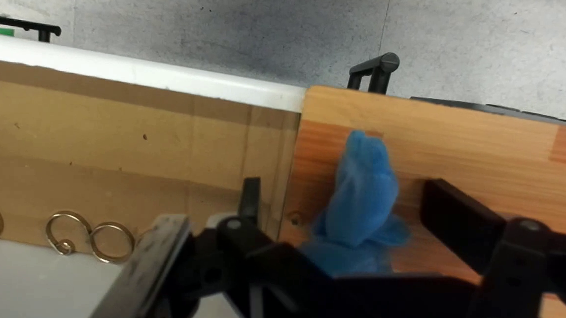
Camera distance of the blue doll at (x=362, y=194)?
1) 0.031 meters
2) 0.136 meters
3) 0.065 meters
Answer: 2
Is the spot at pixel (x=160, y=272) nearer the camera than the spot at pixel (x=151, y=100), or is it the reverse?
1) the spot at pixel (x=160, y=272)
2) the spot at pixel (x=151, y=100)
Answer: 1
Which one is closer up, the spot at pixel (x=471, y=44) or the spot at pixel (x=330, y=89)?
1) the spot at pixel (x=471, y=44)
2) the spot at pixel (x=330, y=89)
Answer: 2
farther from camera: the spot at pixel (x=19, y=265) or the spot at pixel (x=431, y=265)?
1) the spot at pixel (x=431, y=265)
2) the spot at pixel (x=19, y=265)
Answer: 2
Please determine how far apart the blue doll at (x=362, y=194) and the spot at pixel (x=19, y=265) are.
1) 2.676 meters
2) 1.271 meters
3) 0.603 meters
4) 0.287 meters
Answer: 4
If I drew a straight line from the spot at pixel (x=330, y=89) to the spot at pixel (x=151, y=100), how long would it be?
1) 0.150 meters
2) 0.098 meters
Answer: 1
